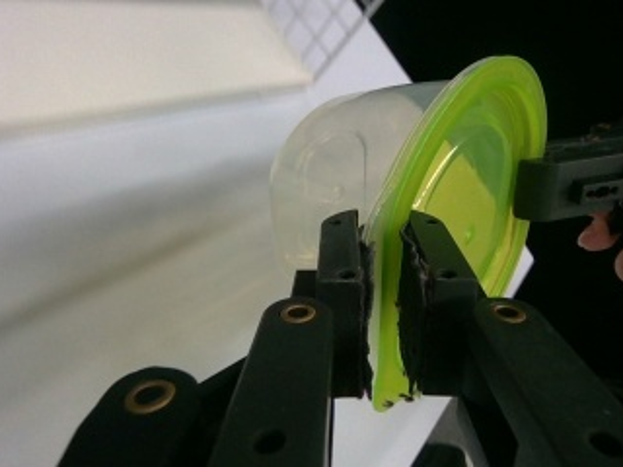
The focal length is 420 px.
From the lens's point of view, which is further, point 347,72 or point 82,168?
point 347,72

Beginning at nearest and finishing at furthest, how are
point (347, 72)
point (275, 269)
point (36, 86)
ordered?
point (36, 86) < point (275, 269) < point (347, 72)

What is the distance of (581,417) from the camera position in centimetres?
4.6

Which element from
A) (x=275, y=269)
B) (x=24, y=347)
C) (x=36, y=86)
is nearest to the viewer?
(x=24, y=347)

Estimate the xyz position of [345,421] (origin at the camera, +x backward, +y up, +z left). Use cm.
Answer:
(-24.1, -10.8, -2.0)

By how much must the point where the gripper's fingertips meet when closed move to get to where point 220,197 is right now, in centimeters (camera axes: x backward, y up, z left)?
(-15.3, 2.9, 7.3)

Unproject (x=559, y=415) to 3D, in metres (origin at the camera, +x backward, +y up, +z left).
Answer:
(-0.047, -0.021, -0.029)

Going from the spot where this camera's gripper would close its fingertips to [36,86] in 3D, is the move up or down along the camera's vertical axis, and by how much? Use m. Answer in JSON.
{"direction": "up", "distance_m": 0.079}

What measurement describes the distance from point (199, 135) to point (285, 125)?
77 millimetres

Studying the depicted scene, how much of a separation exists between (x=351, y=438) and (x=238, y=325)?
0.091m

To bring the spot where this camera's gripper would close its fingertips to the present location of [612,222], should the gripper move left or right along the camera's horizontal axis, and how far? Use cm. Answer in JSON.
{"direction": "right", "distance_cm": 12.9}

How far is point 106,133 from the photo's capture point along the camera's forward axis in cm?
24.0

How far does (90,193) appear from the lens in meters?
0.220

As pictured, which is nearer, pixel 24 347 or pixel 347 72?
pixel 24 347

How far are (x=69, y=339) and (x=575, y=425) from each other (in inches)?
7.72

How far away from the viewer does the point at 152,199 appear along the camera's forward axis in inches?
9.40

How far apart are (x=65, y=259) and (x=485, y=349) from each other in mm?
196

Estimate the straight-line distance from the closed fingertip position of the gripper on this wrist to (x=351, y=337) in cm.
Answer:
3.8

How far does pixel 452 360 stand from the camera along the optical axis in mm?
76

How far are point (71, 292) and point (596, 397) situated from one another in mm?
205

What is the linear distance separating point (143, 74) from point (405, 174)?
0.213 meters

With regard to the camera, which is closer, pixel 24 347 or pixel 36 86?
pixel 24 347

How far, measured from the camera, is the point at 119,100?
0.781 feet

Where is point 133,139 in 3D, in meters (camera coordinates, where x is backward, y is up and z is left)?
(-0.248, 0.054, 0.102)

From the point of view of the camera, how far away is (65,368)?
7.13 inches

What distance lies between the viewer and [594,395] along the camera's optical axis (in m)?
0.049

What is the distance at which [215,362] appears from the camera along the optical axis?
217mm
